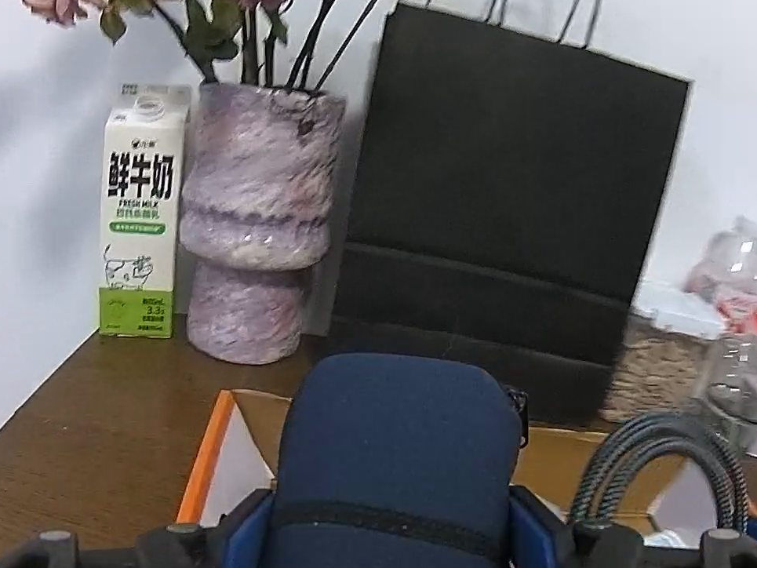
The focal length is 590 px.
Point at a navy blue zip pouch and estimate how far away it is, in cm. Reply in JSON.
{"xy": [394, 458], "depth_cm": 13.6}
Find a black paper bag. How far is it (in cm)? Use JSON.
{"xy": [515, 207], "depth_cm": 46.2}
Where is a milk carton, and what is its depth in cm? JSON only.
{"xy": [139, 215], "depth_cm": 47.7}
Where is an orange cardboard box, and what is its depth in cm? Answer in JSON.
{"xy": [209, 450], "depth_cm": 28.2}
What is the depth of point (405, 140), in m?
0.44
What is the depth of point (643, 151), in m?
0.43
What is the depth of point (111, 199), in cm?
46.4
